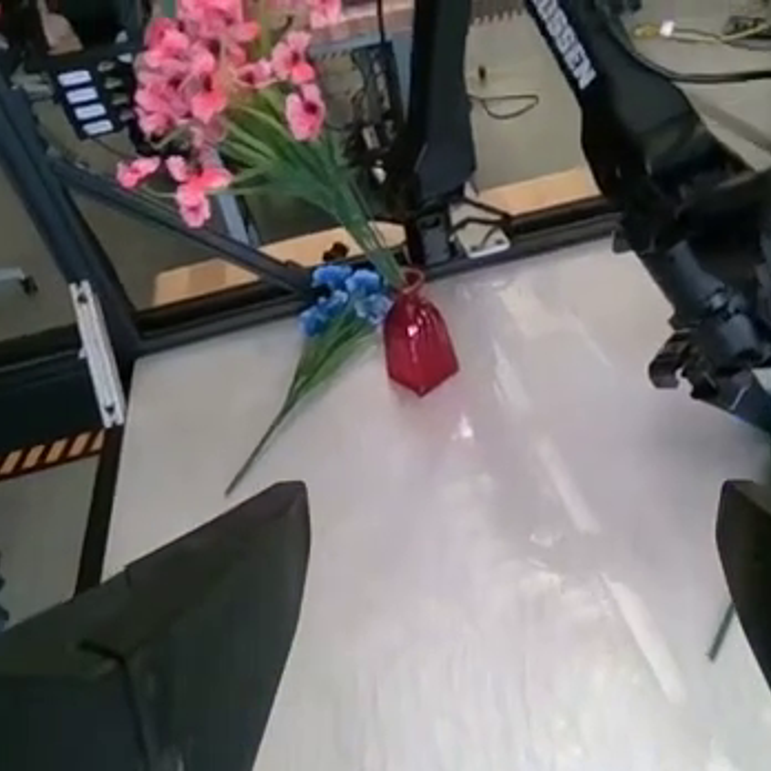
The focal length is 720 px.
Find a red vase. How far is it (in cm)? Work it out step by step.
Pixel: (419, 353)
Endpoints: (398, 292), (431, 391)
Size in the image = sqrt((431 - 398)^2 + (391 - 292)^2) = 104 px
Actual size ≈ 9.7 cm
Depth = focal length * actual size / size in the image = 720 * 9.7 / 104 = 67.2 cm
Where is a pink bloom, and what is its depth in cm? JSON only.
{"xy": [302, 103], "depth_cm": 46.9}
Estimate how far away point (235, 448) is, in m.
0.670
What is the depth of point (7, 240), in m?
2.868
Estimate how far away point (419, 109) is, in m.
0.661
